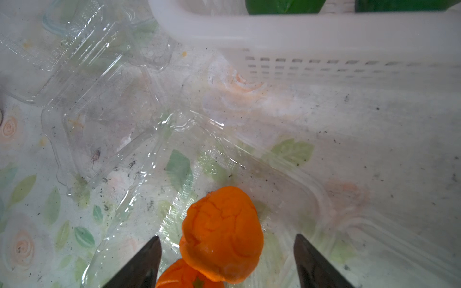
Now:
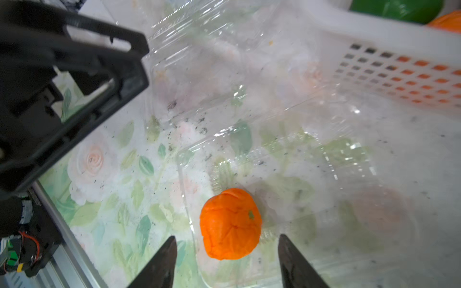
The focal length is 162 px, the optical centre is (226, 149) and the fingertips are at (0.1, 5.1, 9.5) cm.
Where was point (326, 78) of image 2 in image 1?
[249, 79]
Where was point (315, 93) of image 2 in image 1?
[244, 98]
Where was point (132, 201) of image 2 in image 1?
[78, 284]
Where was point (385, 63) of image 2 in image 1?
[287, 58]
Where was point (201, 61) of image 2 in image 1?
[115, 94]
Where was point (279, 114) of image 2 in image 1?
[212, 131]
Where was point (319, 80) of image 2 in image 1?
[244, 82]
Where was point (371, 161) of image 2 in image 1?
[317, 158]
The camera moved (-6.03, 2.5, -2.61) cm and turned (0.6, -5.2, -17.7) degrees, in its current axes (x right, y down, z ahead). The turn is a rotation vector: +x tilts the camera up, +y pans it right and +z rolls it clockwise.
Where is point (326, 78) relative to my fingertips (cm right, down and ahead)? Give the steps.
Same point in image 1: (249, 79)
Lens distortion: small
Without the rotation = (249, 79) rotated by (-0.6, 5.2, 17.7) degrees = (284, 92)
Parallax in x = 284 - 326 = -42 px
Pixels from centre = 284 - 226 = 58 px
Depth = (focal length * move right - pixels from centre * move ahead) / parallax = (162 * (-6.03) - 58 * (-2.61)) / (-42) = (-976.86 - (-151.38)) / (-42) = -825.48 / (-42) = 19.7 cm
Right of the camera ≈ 12.2 cm
Down from the camera ≈ -8.1 cm
Offset = (right, down, depth) - fingertips = (12.2, -8.1, 19.7) - (0.1, 5.1, 9.5) = (12.1, -13.2, 10.2) cm
Is that point where the fingertips would close? no
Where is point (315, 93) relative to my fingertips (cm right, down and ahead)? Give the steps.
Same point in image 1: (244, 98)
Lens distortion: small
Without the rotation = (244, 98) rotated by (-0.6, 5.2, 17.7) degrees = (274, 109)
Parallax in x = 274 - 315 = -41 px
Pixels from centre = 274 - 226 = 48 px
Depth = (focal length * move right - pixels from centre * move ahead) / parallax = (162 * (-6.03) - 48 * (-2.61)) / (-41) = (-976.86 - (-125.28)) / (-41) = -851.58 / (-41) = 20.8 cm
Right of the camera ≈ 11.5 cm
Down from the camera ≈ -6.7 cm
Offset = (right, down, depth) - fingertips = (11.5, -6.7, 20.8) - (0.1, 5.1, 9.5) = (11.4, -11.8, 11.3) cm
Is that point where the fingertips would close? no
